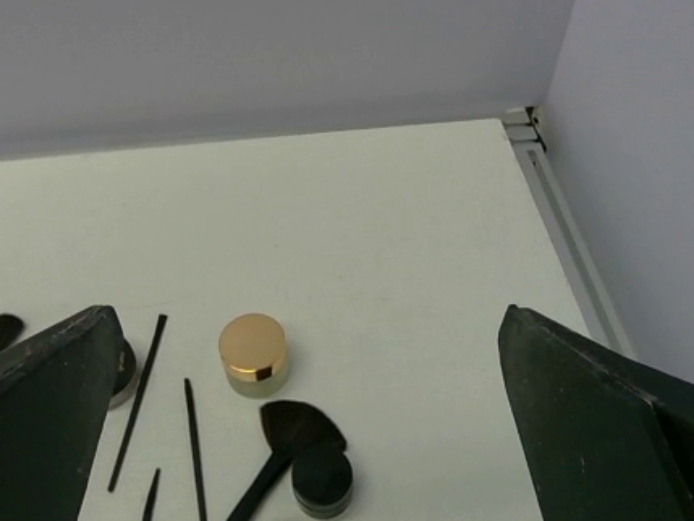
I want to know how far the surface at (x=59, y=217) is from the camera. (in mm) 657 millimetres.
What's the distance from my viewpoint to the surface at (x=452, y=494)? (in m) 0.491 metres.
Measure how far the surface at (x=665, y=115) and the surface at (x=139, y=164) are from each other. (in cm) 52.9 centimetres.
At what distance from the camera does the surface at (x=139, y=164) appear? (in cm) 70.9 centimetres.
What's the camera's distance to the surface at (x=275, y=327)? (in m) 0.525 metres.
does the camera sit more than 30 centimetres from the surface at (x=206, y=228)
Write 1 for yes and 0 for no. 1
